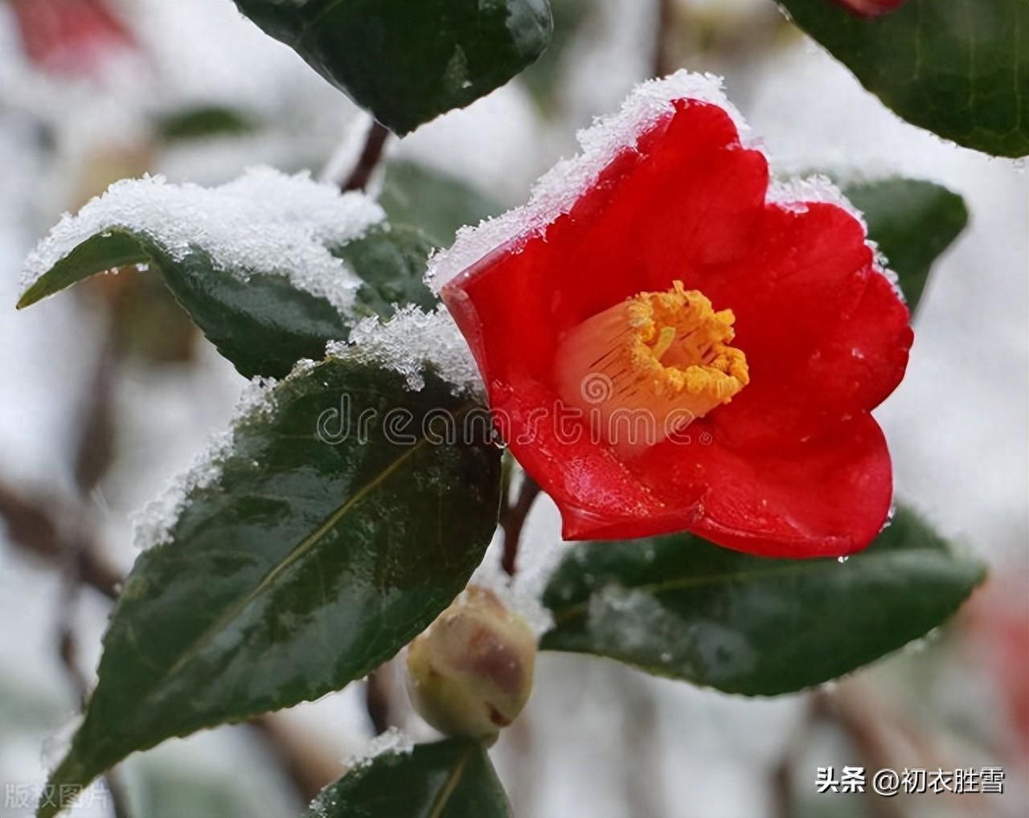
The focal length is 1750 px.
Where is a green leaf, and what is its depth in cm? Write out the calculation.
Position in the image: (754, 608)
Opposite edges: (554, 617), (967, 596)
Size in the image = sqrt((967 - 554)^2 + (617 - 596)^2) = 414 px
Real size: about 5.8 cm
Distance from the camera = focal length * real size / size in the image = 1750 * 5.8 / 414 = 24.5 cm
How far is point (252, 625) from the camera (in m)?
0.181
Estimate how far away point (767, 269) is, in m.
0.213
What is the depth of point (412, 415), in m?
0.197
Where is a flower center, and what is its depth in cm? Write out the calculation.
Position in the image: (650, 367)
Opposite edges: (562, 398), (733, 334)
Size in the image = sqrt((733 - 562)^2 + (398 - 334)^2) = 183 px
Real size: about 2.2 cm
Distance from the camera = focal length * real size / size in the image = 1750 * 2.2 / 183 = 21.0 cm
